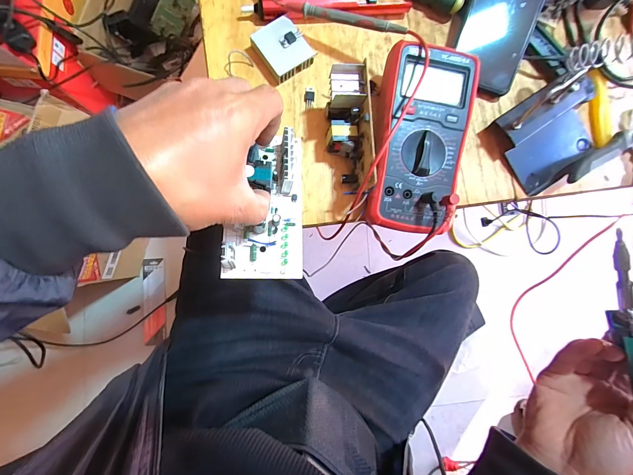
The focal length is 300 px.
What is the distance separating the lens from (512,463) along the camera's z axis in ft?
0.95

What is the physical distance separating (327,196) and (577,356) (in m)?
0.29

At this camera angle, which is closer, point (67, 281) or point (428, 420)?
point (67, 281)

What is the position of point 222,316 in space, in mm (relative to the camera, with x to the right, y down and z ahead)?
(-122, 103, 384)

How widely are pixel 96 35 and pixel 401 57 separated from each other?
0.79 metres

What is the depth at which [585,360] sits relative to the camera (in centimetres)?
29.0

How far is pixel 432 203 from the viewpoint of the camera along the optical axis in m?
0.28

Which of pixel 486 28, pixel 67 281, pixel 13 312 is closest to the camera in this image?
pixel 13 312

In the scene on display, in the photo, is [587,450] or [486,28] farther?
[486,28]

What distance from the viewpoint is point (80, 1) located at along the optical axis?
26.10 inches

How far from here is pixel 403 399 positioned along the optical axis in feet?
1.41

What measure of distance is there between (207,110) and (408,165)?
19.8 centimetres

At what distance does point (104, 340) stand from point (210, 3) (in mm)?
854

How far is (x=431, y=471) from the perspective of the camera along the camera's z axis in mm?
858

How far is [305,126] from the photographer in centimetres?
32.7

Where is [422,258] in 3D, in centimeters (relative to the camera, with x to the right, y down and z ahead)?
(19.7, 4.0, 55.0)

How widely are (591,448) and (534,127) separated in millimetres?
316

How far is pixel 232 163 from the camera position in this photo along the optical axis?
18.2 centimetres

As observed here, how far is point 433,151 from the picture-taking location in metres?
0.29

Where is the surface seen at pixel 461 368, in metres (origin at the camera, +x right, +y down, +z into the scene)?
(0.396, 0.357, 0.808)

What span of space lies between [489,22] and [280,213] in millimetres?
312

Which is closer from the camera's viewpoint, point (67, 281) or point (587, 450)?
point (67, 281)

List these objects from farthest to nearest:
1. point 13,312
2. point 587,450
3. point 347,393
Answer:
point 347,393 > point 587,450 > point 13,312
